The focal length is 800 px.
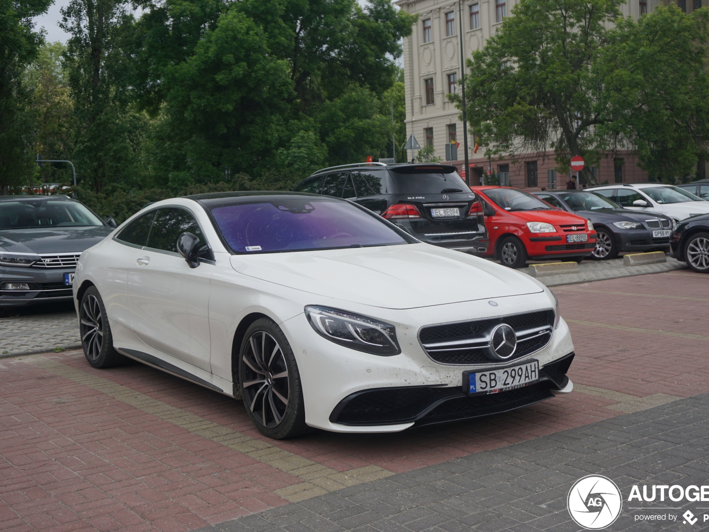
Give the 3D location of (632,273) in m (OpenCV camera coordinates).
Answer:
(4.83, 0.12, 13.82)

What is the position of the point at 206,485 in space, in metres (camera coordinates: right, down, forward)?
(-0.75, 1.11, 4.07)

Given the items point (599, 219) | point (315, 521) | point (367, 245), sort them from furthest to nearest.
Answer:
point (599, 219)
point (367, 245)
point (315, 521)

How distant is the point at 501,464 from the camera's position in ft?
13.6

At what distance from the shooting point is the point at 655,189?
18.9 m

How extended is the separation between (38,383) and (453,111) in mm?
55259

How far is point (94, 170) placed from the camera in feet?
115

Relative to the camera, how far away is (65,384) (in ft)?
21.5

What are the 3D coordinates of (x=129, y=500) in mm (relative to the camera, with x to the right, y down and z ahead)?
(-1090, 1135, 3900)

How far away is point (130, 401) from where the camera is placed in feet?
19.4

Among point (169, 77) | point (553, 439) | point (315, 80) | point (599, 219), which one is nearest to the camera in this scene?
point (553, 439)

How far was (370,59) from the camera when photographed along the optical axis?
121 ft

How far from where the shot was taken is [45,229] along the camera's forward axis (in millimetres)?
11397

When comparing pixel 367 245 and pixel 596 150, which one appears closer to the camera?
pixel 367 245

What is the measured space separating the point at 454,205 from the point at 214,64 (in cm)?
2116

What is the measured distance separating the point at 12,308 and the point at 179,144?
2297 centimetres

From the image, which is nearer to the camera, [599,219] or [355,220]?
[355,220]

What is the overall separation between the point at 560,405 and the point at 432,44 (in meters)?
58.5

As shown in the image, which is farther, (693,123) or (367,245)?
(693,123)

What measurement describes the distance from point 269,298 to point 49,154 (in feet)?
226

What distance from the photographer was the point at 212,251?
17.9 ft

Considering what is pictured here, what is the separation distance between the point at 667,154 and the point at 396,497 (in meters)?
35.4

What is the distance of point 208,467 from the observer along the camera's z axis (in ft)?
14.3
